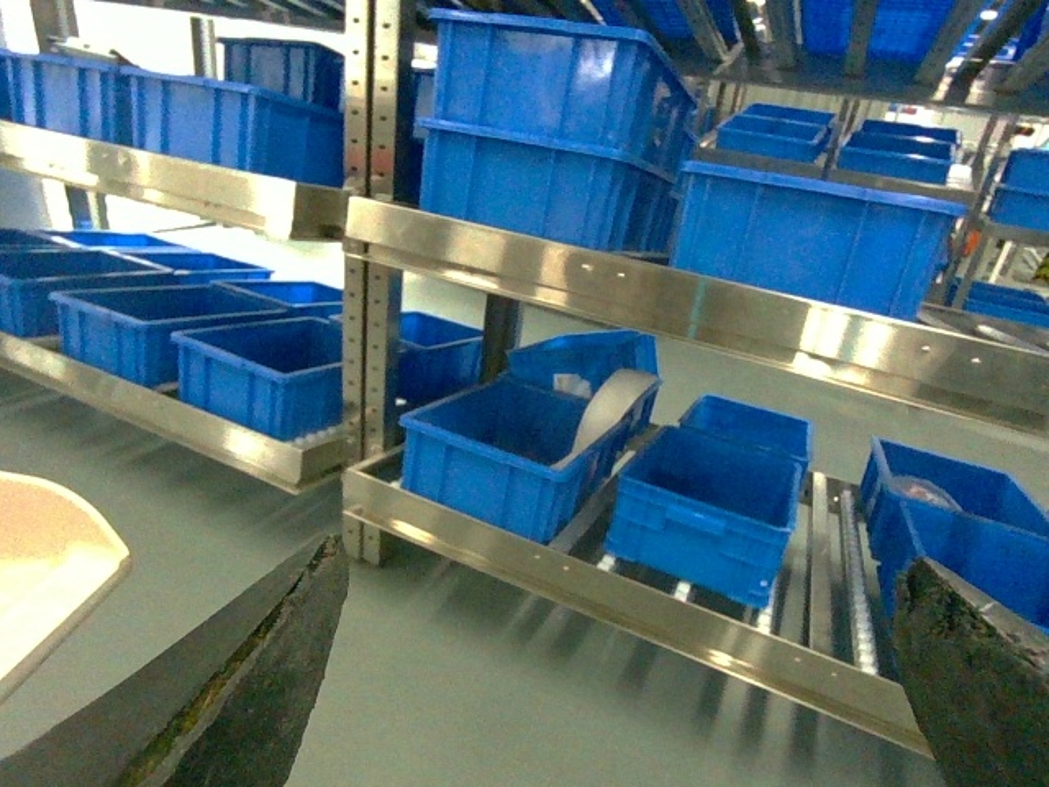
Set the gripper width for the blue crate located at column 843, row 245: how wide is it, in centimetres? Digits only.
15.3

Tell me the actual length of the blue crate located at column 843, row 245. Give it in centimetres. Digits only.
33.6

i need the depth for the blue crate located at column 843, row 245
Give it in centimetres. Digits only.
89.1

